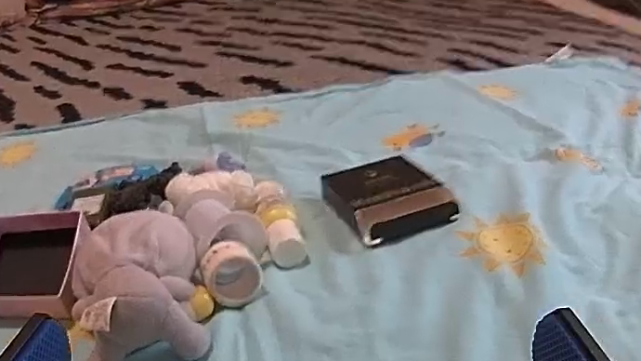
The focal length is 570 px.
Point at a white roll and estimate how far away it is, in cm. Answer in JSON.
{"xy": [234, 275], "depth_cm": 32.9}
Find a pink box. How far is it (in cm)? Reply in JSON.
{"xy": [25, 266], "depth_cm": 35.5}
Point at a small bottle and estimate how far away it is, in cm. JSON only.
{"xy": [285, 233], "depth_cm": 36.8}
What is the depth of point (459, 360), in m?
0.269
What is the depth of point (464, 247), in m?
0.351
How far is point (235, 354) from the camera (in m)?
0.292
